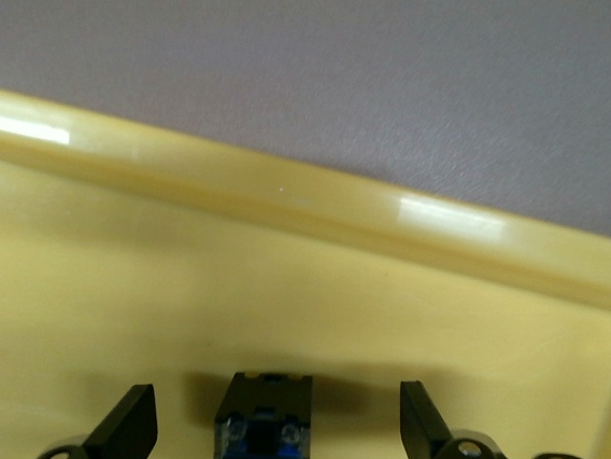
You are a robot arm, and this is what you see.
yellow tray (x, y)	(282,202)
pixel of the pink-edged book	No pink-edged book in this image.
